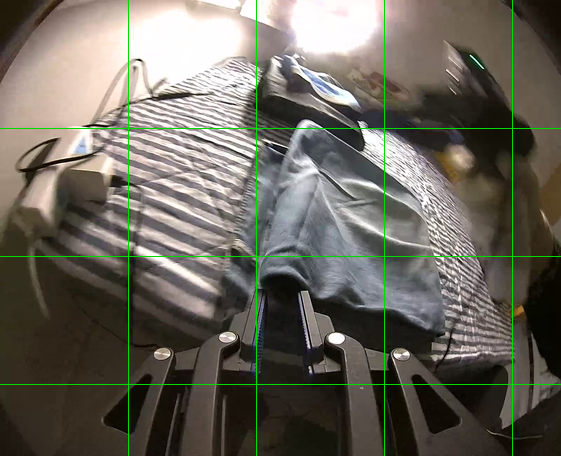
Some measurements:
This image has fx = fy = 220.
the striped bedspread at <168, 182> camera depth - 206 millimetres
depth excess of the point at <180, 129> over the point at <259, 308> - 169 millimetres
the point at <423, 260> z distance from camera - 234 millimetres
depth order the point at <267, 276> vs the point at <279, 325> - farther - the point at <279, 325>
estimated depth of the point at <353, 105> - 411 millimetres
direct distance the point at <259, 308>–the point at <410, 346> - 205 millimetres
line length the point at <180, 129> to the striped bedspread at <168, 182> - 121 millimetres
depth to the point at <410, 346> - 189 millimetres
